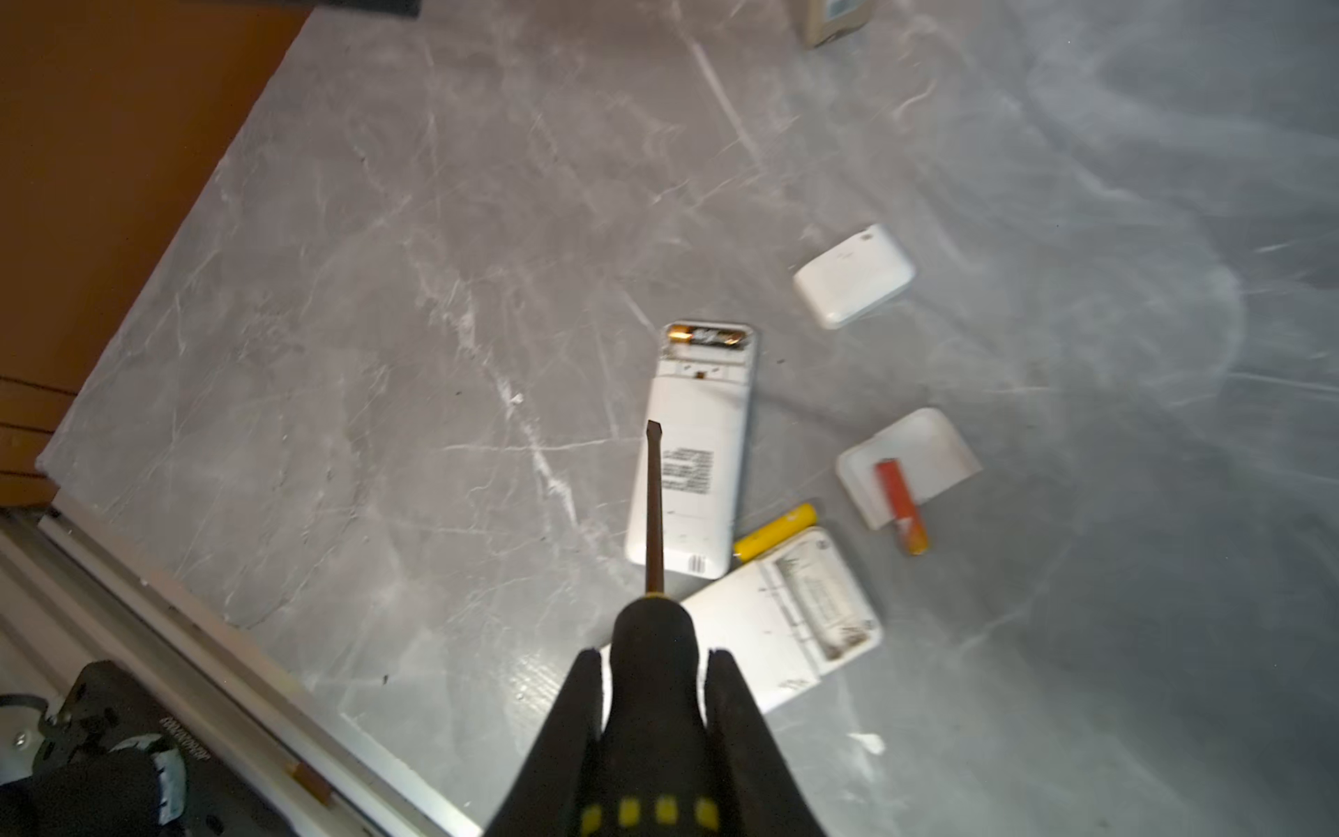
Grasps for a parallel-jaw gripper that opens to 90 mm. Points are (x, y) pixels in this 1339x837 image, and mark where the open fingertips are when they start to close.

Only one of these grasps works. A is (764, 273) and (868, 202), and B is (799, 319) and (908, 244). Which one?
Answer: B

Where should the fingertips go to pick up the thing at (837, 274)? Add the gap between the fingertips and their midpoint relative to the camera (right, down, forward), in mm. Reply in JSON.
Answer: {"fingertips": [[824, 241], [884, 326]], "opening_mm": 59, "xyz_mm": [111, -64, 262]}

